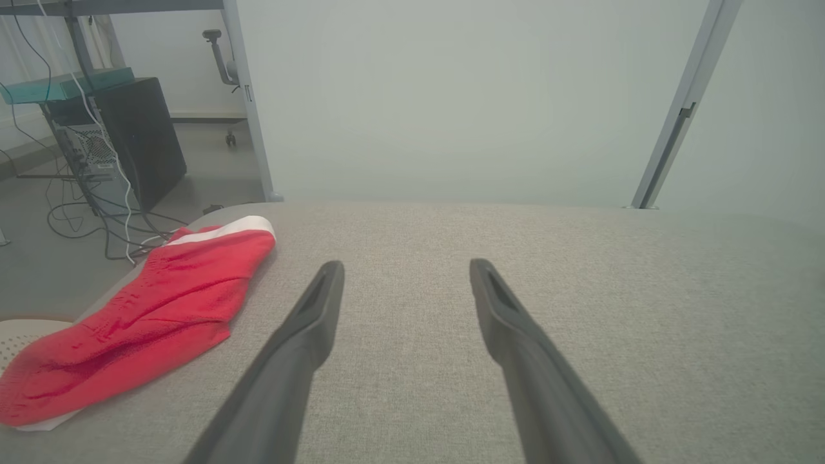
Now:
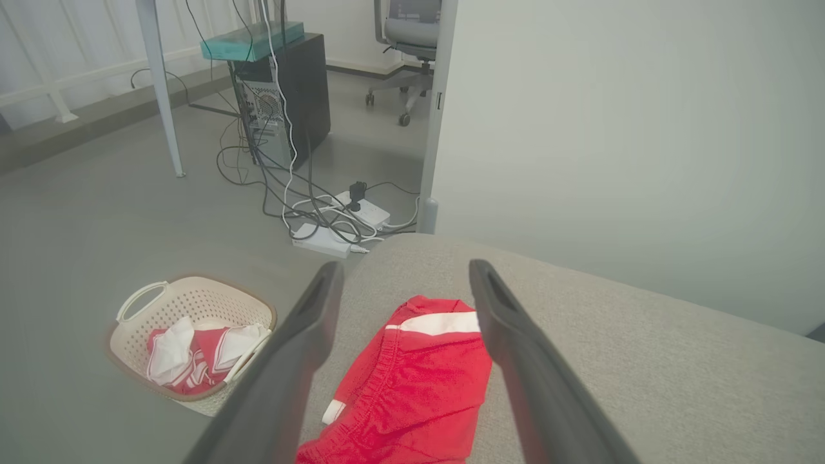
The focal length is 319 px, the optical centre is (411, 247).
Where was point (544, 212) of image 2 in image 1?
[377, 180]
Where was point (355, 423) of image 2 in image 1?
[100, 322]
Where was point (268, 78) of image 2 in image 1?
[89, 119]
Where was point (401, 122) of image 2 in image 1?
hidden
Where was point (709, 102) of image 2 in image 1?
[460, 52]
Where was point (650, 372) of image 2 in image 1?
[424, 238]
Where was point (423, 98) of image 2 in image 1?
hidden
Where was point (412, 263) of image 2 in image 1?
[220, 221]
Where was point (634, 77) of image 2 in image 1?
[399, 43]
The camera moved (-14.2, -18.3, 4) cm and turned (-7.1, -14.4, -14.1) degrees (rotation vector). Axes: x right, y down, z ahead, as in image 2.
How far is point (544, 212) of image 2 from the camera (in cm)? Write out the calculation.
Same point in image 1: (377, 180)
Lens distortion: small
Without the rotation = (377, 180) rotated by (7.1, 14.4, 14.1) degrees = (480, 140)
Parallax in y = 140 - 212 = -72 px
Pixels from centre = 140 - 247 = -107 px
Depth = (focal length * move down - pixels from centre * move ahead) / parallax = (319 * (-18.3) - (-107) * 4) / (-72) = (-5837.7 - (-428)) / (-72) = -5409.7 / (-72) = 75.1 cm
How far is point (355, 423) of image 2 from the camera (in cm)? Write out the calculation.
Same point in image 1: (100, 322)
Lens distortion: too large to triangulate
Depth ~ 27.1 cm
